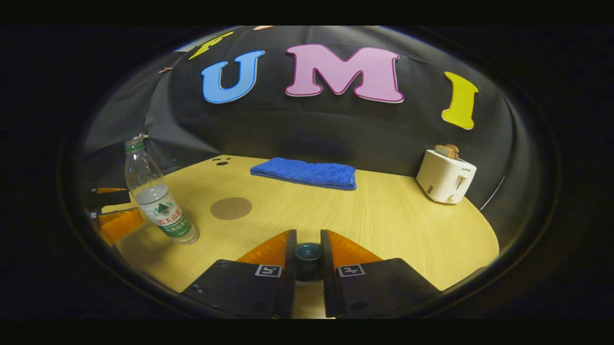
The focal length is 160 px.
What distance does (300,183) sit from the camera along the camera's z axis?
452 millimetres

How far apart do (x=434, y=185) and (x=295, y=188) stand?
16.88 inches

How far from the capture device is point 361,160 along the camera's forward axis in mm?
551

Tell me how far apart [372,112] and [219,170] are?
1.933ft

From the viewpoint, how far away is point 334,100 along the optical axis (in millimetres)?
443

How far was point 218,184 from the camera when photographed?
40.2 cm

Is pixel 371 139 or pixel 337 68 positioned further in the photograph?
pixel 371 139

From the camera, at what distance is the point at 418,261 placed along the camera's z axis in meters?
0.168

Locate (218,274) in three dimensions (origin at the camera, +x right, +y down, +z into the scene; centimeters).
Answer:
(-4.7, 5.9, 5.4)

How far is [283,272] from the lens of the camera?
69mm

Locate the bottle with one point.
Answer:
(158, 201)

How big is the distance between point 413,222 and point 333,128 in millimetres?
412

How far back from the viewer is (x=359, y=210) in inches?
13.05

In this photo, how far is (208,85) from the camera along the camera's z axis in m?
0.478

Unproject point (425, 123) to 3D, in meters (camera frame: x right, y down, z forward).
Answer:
(0.406, -0.207, 0.388)

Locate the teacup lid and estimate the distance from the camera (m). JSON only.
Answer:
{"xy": [308, 252], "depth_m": 0.107}

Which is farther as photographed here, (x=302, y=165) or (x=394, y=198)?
(x=302, y=165)

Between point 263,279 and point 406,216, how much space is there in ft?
1.151
